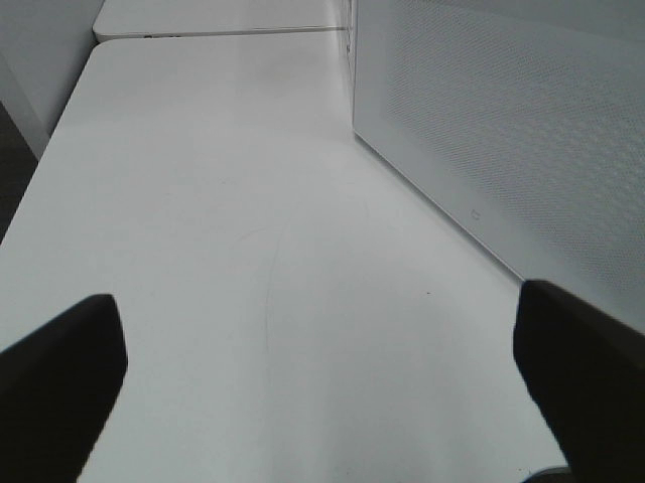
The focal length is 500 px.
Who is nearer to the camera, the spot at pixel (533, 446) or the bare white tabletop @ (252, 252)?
spot at pixel (533, 446)
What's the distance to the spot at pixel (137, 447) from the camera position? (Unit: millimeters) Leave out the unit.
343
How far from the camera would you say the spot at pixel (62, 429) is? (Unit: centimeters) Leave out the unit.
9.6
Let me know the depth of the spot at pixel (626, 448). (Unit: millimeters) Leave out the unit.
84
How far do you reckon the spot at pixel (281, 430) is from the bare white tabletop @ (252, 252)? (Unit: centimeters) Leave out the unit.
16.1
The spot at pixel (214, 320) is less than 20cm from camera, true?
No.
